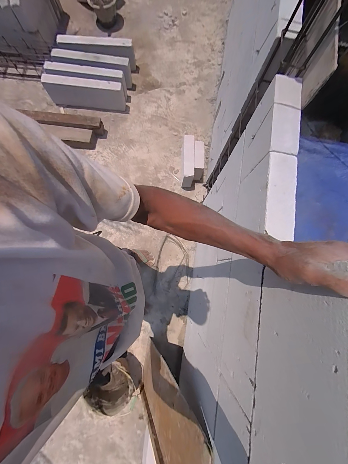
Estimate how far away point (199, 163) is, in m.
1.42
